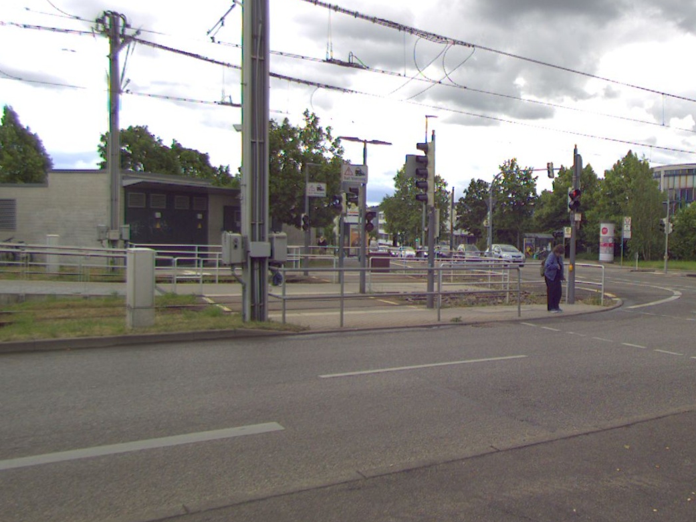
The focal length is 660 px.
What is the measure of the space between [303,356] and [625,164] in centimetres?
7029

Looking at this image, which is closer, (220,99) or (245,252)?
(245,252)

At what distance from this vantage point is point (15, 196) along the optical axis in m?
30.8

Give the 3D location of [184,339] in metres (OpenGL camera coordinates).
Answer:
(-2.28, -1.08, -10.04)

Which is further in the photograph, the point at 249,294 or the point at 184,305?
the point at 184,305

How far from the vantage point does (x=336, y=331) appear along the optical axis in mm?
10569

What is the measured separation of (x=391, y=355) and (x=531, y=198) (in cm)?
6953

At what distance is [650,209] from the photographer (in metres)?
57.4

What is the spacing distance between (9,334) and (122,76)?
13.6 meters

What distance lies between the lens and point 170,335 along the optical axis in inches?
398

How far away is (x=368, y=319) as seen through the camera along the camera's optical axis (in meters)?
11.9

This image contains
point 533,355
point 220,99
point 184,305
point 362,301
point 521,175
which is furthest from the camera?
point 521,175

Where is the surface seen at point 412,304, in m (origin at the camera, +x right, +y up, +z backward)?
(1.49, -0.94, -14.82)

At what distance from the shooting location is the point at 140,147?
5276 centimetres

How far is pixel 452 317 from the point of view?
40.0 ft

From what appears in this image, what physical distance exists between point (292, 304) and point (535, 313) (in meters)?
5.34

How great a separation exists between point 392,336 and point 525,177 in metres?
68.5

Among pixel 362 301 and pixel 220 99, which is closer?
pixel 362 301

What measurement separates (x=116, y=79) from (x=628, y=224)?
4870cm

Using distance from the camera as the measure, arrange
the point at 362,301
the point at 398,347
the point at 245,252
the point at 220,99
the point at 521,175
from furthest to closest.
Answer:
the point at 521,175
the point at 220,99
the point at 362,301
the point at 245,252
the point at 398,347

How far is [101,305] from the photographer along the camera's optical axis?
14358 millimetres

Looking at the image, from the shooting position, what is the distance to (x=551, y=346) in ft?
29.8

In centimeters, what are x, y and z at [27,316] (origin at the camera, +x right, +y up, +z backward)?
(-515, -87, -1192)
